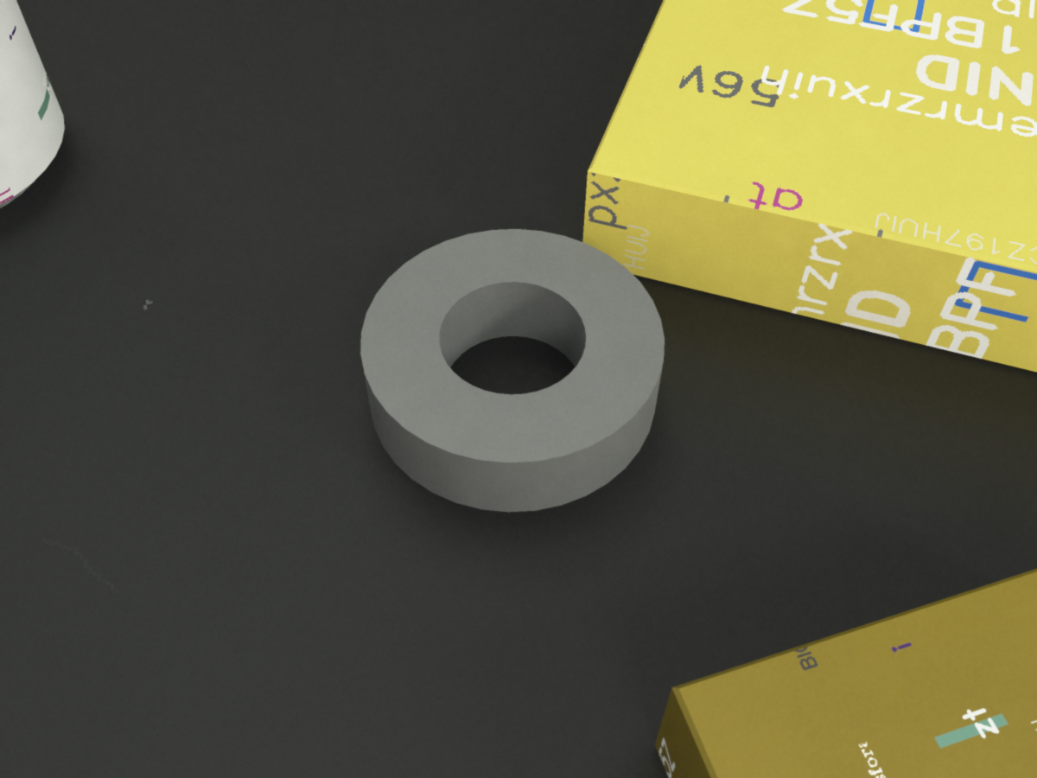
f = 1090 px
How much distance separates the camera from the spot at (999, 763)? 6.7 inches
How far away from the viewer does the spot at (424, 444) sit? 8.7 inches
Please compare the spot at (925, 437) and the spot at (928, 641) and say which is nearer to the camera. the spot at (928, 641)
